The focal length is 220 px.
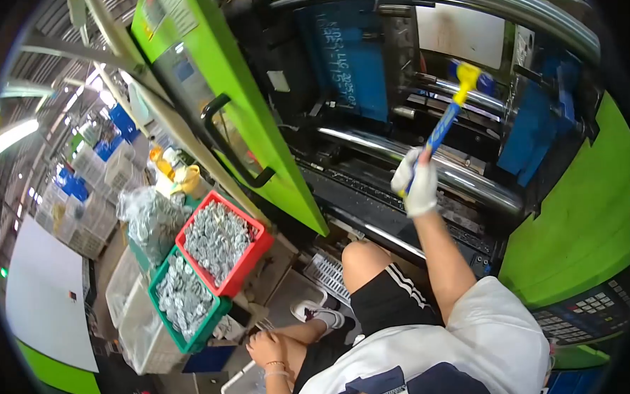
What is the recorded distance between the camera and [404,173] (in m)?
0.35

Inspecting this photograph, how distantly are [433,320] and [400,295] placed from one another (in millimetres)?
120

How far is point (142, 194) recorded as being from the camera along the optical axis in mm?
676

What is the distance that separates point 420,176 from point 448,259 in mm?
152

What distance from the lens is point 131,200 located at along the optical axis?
609 millimetres

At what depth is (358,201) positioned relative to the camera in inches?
25.57

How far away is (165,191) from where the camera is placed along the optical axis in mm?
933

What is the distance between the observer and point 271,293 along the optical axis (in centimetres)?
85.1

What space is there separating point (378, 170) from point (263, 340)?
23.86 inches

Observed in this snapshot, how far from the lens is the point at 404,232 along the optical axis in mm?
552

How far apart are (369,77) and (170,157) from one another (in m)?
0.90

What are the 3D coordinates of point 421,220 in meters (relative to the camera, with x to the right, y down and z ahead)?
(0.182, 0.041, 0.340)

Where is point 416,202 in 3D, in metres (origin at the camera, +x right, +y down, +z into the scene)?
(0.170, 0.009, 0.340)

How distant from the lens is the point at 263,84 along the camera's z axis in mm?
549

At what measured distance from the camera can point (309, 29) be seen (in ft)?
1.41

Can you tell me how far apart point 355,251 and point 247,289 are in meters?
0.53

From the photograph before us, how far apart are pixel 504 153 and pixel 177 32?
664 mm

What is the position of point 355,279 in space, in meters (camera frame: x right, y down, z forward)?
(0.105, 0.214, 0.536)
